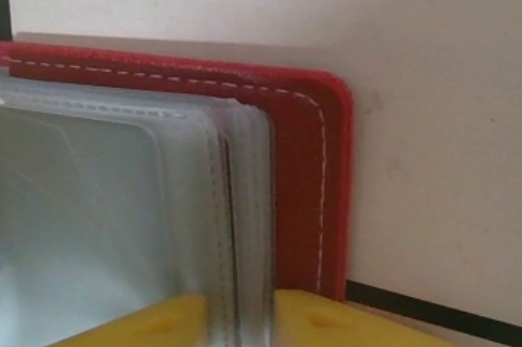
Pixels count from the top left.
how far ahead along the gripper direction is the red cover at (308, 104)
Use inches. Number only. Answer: 0.2
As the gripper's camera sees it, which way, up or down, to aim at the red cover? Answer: up
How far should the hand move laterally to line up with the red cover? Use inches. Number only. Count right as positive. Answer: +0.4
